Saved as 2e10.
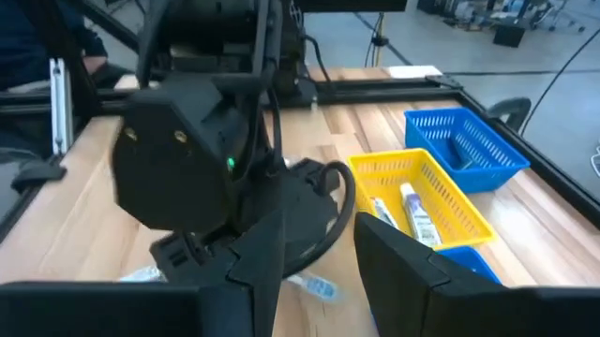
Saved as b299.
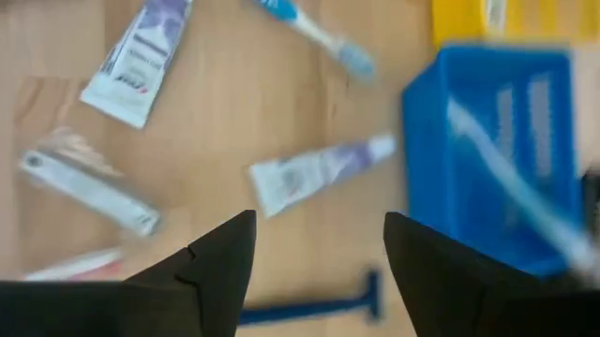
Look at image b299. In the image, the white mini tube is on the left.
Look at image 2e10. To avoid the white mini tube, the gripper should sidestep left.
